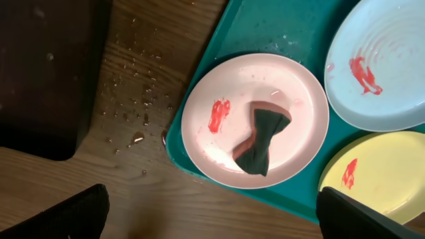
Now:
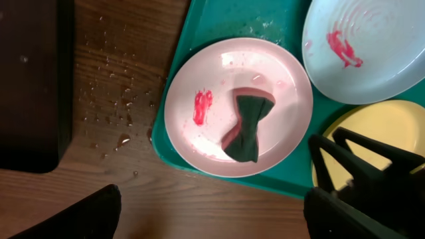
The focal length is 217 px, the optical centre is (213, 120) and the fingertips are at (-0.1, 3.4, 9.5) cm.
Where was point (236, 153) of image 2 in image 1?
[247, 165]
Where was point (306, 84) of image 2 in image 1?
[324, 105]
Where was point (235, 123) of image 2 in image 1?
[249, 135]
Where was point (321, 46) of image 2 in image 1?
[343, 70]
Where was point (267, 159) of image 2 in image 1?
[276, 174]
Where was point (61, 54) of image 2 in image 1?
[92, 50]
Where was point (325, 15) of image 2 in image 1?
[351, 41]
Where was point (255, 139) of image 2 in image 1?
[266, 153]
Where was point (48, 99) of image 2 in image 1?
[73, 91]
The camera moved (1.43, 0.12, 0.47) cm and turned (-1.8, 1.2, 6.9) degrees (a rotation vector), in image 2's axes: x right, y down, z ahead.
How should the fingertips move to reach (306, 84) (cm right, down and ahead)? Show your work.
Match in image 1: (324, 105)
Lens distortion: small
Corrected for the turn = (324, 105) rotated by (1.8, -1.2, -6.9) degrees = (316, 85)
Shift in x = 316 - 306 = 10 px
Pixels from centre = 316 - 213 = 103 px
Depth = (focal length · move right - pixels from centre · move ahead) / shift = (217 · 1.43 - 103 · 0.47) / 10 = (310.31 - 48.41) / 10 = 261.9 / 10 = 26.2 cm
Right of the camera = (x - centre x) · depth / focal length = (306 - 213) · 26.2 / 217 = 11.2 cm
Down from the camera = (y - centre y) · depth / focal length = (84 - 120) · 26.2 / 217 = -4.3 cm
Offset = (right, down, depth) - fingertips = (11.2, -4.3, 26.2) - (-0.1, 3.4, 9.5) = (11.3, -7.7, 16.7) cm
If I closed now, would that point be between the fingertips? no
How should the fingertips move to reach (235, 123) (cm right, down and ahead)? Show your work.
Match in image 1: (249, 135)
Lens distortion: small
Corrected for the turn = (249, 135) rotated by (1.8, -1.2, -6.9) degrees = (245, 124)
Shift in x = 245 - 235 = 10 px
Pixels from centre = 245 - 213 = 32 px
Depth = (focal length · move right - pixels from centre · move ahead) / shift = (217 · 1.43 - 32 · 0.47) / 10 = (310.31 - 15.04) / 10 = 295.27 / 10 = 29.5 cm
Right of the camera = (x - centre x) · depth / focal length = (235 - 213) · 29.5 / 217 = 3.0 cm
Down from the camera = (y - centre y) · depth / focal length = (123 - 120) · 29.5 / 217 = 0.4 cm
Offset = (right, down, depth) - fingertips = (3.0, 0.4, 29.5) - (-0.1, 3.4, 9.5) = (3.1, -3.0, 20.0) cm
If I closed now, would that point be between the fingertips? no
